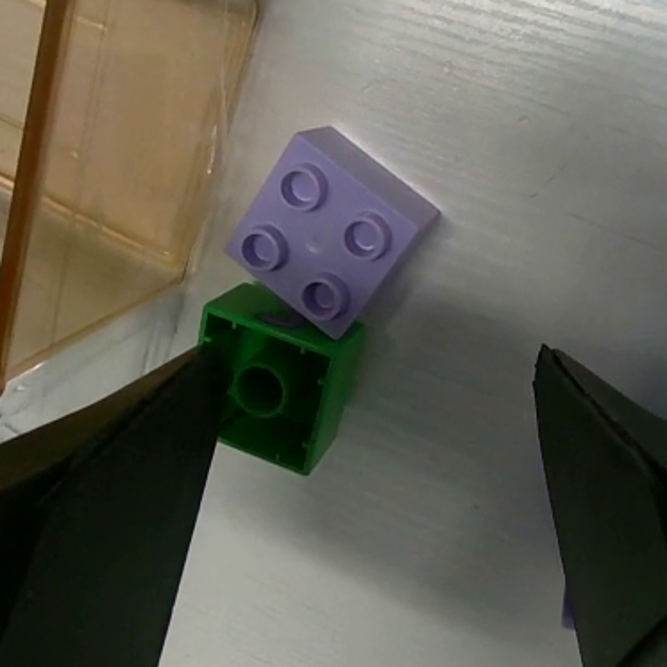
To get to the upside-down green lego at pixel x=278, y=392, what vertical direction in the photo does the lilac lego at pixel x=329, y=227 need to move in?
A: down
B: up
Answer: A: down
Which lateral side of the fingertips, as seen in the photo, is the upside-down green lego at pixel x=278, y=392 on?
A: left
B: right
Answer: A: left
